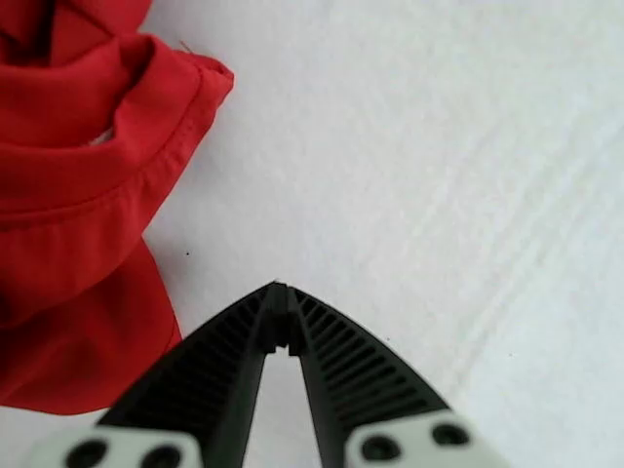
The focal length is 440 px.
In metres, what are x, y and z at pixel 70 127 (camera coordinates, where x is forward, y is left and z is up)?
(0.095, 0.052, 0.023)

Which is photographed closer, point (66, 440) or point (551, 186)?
point (66, 440)

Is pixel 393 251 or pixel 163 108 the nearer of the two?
pixel 163 108

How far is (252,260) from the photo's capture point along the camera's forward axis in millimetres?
163

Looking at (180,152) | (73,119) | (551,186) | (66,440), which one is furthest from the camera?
(551,186)

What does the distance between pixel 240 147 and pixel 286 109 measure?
20 millimetres

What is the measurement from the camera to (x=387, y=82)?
0.451 ft

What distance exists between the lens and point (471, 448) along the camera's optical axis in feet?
0.238

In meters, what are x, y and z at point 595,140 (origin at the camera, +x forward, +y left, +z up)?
(0.145, -0.093, 0.031)

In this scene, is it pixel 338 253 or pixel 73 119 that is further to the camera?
pixel 338 253

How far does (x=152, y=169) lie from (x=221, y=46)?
0.046m

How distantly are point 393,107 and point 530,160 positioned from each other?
0.165ft

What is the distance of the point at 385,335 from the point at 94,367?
0.349 ft

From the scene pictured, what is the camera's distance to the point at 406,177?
15.0 centimetres

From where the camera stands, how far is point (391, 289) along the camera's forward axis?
16.8 cm

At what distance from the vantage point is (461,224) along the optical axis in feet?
0.517

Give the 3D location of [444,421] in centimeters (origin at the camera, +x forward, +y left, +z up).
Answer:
(7.8, -2.3, -3.3)

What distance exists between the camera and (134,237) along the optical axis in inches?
4.84

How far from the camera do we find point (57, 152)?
0.091m

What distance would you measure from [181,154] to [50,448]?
0.077 metres

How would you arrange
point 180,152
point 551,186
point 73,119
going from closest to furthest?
point 73,119 → point 180,152 → point 551,186

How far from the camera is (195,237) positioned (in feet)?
0.521

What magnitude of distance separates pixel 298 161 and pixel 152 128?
5.3cm
